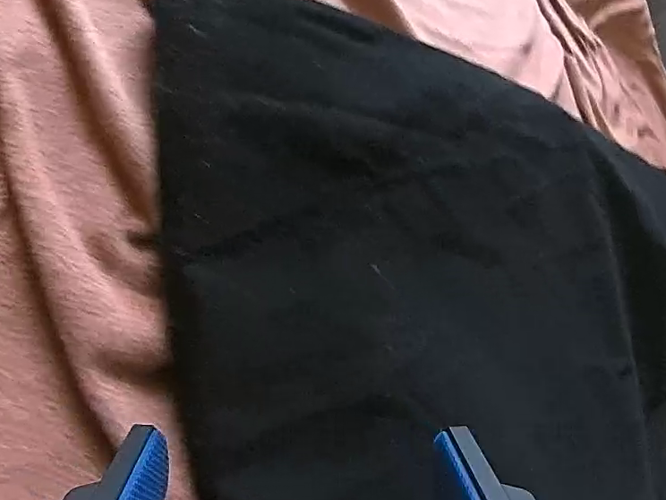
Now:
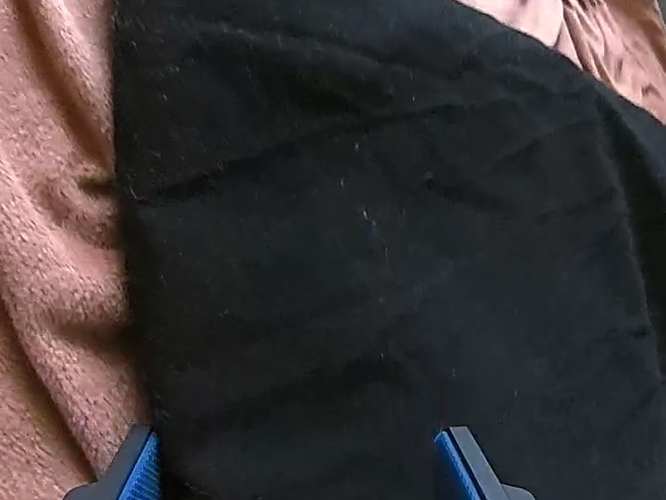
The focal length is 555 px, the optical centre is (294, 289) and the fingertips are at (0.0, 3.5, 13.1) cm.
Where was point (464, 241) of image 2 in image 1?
[466, 289]
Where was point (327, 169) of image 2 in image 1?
[344, 226]
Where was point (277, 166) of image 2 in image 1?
[301, 224]
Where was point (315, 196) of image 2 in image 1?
[334, 252]
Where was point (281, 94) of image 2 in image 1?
[306, 159]
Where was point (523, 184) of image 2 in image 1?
[521, 234]
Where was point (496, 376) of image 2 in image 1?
[492, 410]
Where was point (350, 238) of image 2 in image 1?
[364, 289]
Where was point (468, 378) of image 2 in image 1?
[466, 412]
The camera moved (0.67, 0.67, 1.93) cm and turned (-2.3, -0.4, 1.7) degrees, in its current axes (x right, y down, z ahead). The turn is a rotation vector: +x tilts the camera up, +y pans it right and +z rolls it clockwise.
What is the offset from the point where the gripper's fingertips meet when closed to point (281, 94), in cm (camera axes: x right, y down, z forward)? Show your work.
In image 1: (306, 159)
Lens distortion: too large to triangulate
Depth ≈ 13.9 cm
Right of the camera ≈ -0.3 cm
Down from the camera ≈ -5.1 cm
Offset = (right, down, depth) − fingertips = (-0.3, -5.1, 13.9) − (0.0, 3.5, 13.1) = (-0.3, -8.6, 0.8) cm
Between the fingers? no
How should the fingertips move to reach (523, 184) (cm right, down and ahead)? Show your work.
In image 1: (521, 234)
Lens distortion: too large to triangulate
Depth ≈ 19.0 cm
Right of the camera ≈ 8.5 cm
Down from the camera ≈ -3.9 cm
Offset = (right, down, depth) − fingertips = (8.5, -3.9, 19.0) − (0.0, 3.5, 13.1) = (8.5, -7.4, 5.9) cm
Between the fingers? no
